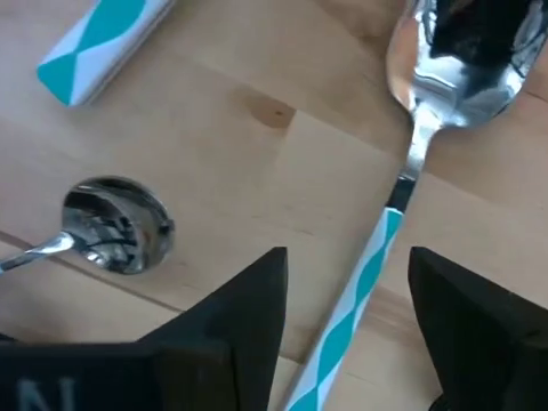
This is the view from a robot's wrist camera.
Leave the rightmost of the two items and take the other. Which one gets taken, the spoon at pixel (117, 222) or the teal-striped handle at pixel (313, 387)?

The spoon.

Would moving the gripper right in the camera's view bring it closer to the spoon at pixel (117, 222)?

No.

